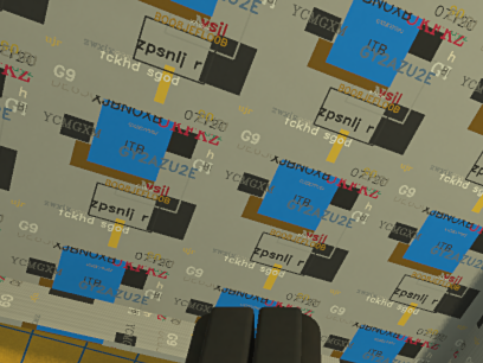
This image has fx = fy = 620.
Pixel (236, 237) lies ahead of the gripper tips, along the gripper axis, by 4.2 inches.
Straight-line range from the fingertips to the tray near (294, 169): 4.2 inches.
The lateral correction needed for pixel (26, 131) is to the left.
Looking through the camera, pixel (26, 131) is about 8.0 inches away.
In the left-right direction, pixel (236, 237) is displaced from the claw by 0.7 inches to the left.
